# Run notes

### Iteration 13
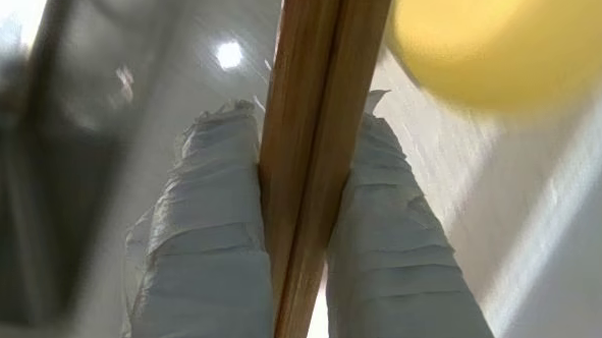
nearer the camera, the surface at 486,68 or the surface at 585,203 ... The surface at 486,68
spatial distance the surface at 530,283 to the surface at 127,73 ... 20 cm

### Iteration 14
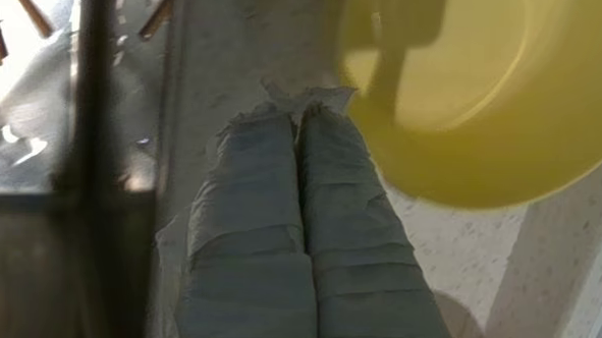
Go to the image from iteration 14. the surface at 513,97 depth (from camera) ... 25 cm
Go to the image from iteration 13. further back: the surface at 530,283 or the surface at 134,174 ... The surface at 530,283
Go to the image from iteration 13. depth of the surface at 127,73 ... 27 cm
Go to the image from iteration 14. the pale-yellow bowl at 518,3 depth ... 24 cm
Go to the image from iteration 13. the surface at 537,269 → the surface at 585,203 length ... 4 cm
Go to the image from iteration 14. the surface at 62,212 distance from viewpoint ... 44 cm
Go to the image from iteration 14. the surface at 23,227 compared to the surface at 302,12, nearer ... The surface at 302,12
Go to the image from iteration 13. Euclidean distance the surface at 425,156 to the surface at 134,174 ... 13 cm
